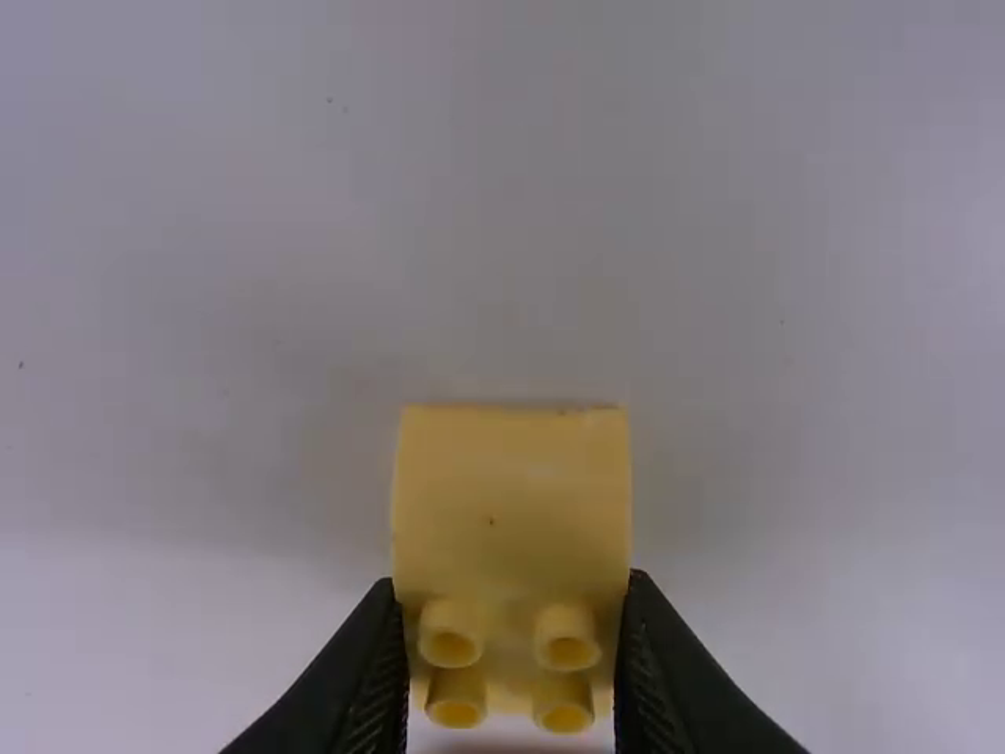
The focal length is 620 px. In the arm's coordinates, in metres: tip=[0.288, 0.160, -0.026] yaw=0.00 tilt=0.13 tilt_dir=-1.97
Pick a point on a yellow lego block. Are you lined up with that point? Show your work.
Yellow lego block: at (511, 503)
Going straight down, the gripper lands at: (512, 553)
Gap right in the picture ≈ 0.000 m
Gap up in the picture ≈ 0.021 m
Picture right, in the arm's axes = (cos(yaw), sin(yaw)) = (cos(0.00), sin(0.00)) = (1.000, 0.000)
Picture up, in the arm's axes = (-sin(yaw), cos(yaw)) = (0.000, 1.000)
Move = gap right × picture right + gap up × picture up = 0.000 × (1.000, 0.000) + 0.021 × (0.000, 1.000) = (0.000, 0.021) m
Goal = tip + move = (0.288, 0.160) + (0.000, 0.021) = (0.288, 0.181) m
Distance to move = √(0.000² + 0.021²) = 0.021 m
Lined up (within 0.02 m)? 0.021 ≥ 0.02, so no
